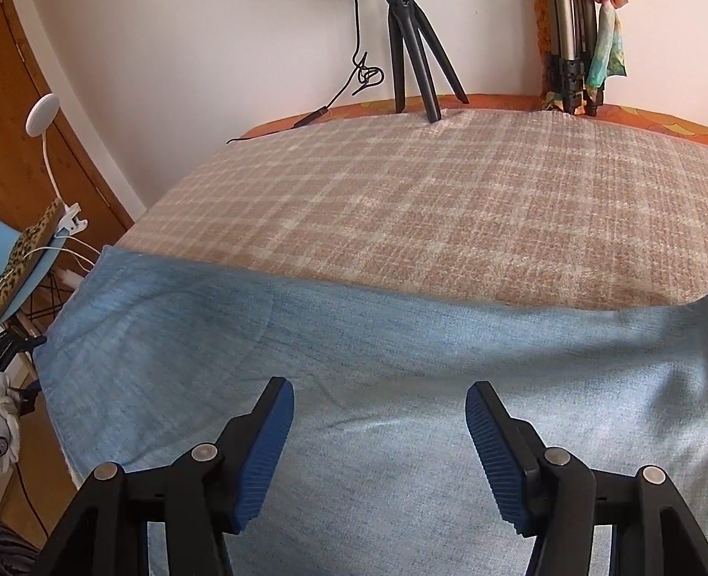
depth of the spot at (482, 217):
25cm
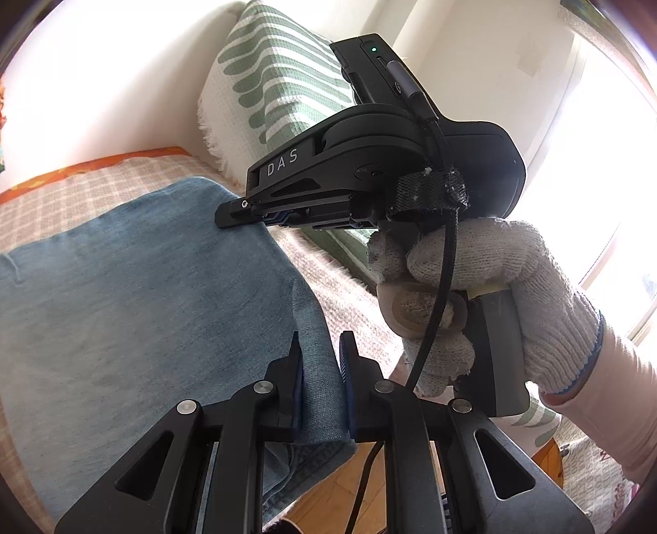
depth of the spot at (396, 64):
10cm
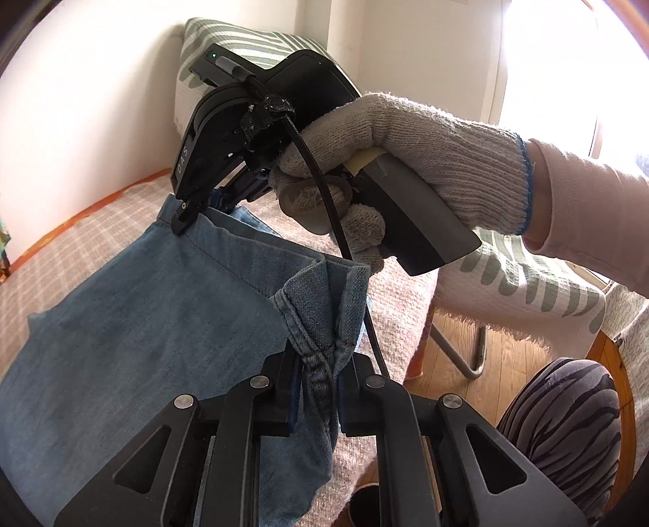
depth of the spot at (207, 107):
10cm
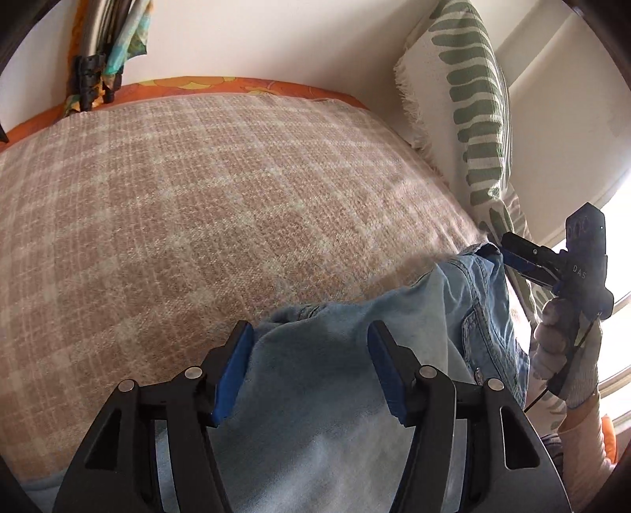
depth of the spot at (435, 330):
13cm
